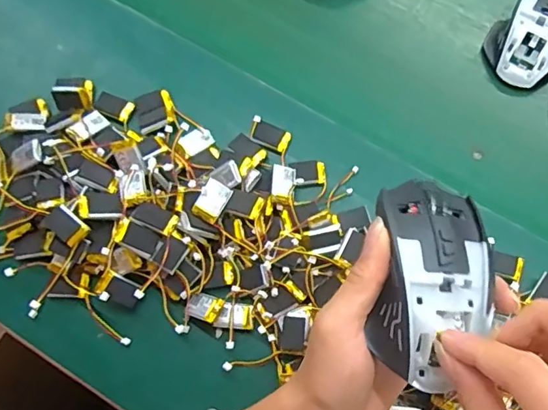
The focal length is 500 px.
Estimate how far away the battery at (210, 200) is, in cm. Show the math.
Edges: (222, 183), (201, 219)
Real span ≈ 3.3 cm
Span in the image = √((222 − 201)² + (219 − 183)²) = 42 px
Distance = focal length × real span ÷ span in the image = 500 × 3.3 ÷ 42 = 39.3 cm
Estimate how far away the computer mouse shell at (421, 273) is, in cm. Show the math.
Edges: (442, 188), (423, 393)
Real span ≈ 11.1 cm
Span in the image = √((442 − 423)² + (393 − 188)²) = 206 px
Distance = focal length × real span ÷ span in the image = 500 × 11.1 ÷ 206 = 26.9 cm
